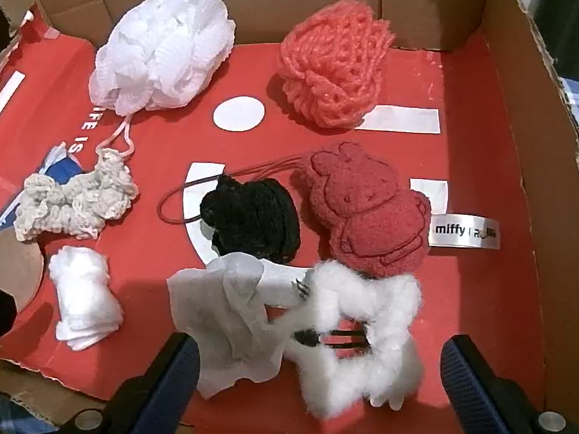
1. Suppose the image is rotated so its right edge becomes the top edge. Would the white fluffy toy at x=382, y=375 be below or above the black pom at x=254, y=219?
above
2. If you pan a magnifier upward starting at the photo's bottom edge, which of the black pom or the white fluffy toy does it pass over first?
the white fluffy toy
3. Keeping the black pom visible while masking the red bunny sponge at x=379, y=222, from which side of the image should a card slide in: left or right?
right
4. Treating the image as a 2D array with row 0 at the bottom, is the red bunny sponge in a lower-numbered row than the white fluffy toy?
no
